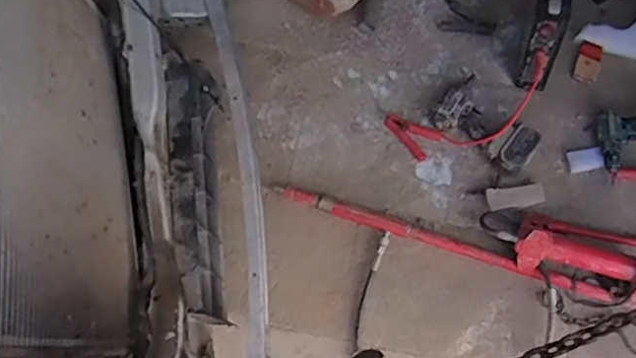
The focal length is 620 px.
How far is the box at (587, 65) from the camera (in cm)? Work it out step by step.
Edge pixels: (594, 44), (582, 83)
Physical span ≈ 10.4 cm
Span in the image = √((594 - 582)² + (83 - 44)²) = 41 px
Depth = focal length × physical span / span in the image = 620 × 10.4 / 41 = 157.3 cm
